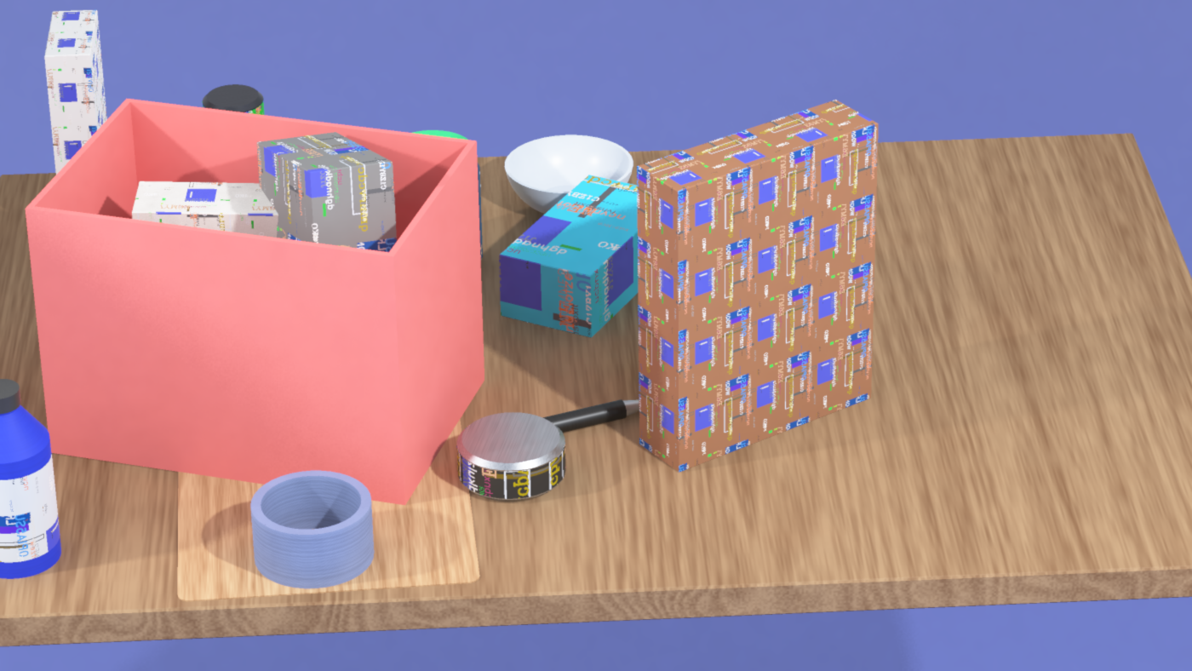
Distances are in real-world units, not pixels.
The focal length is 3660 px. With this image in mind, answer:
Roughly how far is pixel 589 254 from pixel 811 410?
0.257 m

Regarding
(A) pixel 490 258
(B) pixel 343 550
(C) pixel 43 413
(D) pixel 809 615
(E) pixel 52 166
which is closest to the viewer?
(B) pixel 343 550

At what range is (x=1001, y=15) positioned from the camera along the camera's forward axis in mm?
5737

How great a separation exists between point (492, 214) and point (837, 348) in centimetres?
45.8

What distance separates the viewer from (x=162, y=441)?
2.889m

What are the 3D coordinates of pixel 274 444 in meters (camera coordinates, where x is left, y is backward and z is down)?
(0.251, -2.859, 0.085)

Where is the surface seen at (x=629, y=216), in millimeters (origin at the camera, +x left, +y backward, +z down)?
(-29, -3138, -102)

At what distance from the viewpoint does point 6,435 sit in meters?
2.722

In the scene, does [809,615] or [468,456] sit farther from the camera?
[809,615]

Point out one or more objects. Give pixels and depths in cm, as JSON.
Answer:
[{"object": "box", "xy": [755, 283], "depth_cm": 285.3}]

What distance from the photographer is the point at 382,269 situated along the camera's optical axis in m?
2.750

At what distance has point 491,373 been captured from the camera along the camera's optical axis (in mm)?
3029

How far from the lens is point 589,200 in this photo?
3166 millimetres

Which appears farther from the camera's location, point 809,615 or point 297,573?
point 809,615

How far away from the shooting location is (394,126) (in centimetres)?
542.8

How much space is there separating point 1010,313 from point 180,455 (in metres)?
0.721

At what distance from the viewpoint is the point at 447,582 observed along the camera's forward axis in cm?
275.6

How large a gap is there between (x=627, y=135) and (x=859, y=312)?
247.6cm
